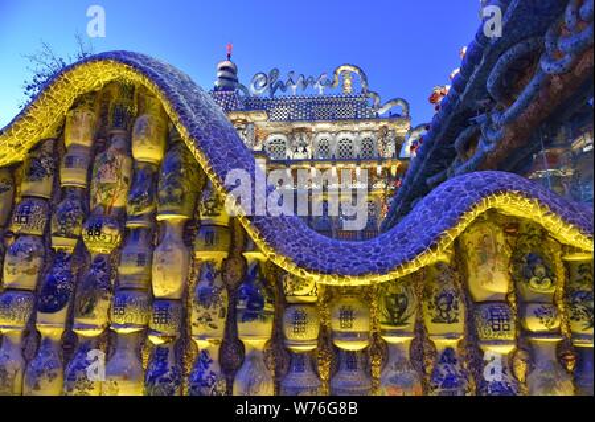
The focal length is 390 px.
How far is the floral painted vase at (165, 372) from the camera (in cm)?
160.9
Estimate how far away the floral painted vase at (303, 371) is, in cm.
158.8
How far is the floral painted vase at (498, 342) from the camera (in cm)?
152.4
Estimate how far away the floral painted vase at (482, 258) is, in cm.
160.1
